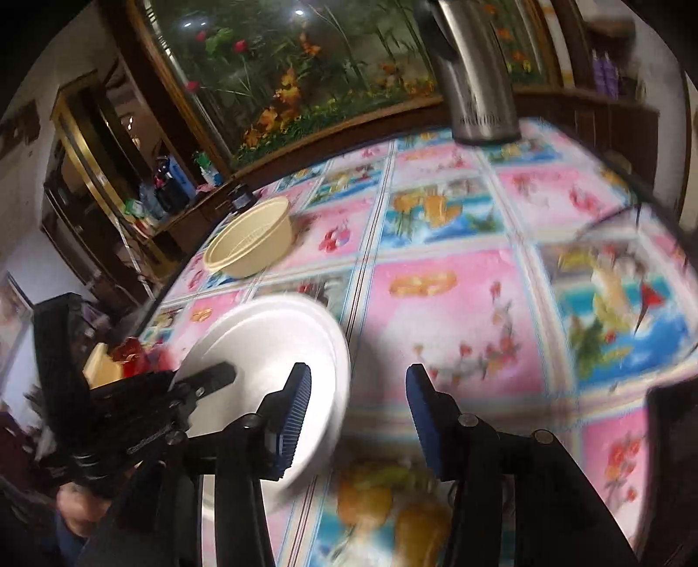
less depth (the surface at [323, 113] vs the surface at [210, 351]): surface at [210, 351]
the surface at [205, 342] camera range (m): 0.193
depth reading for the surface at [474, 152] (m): 0.347
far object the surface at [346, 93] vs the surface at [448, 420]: surface at [346, 93]
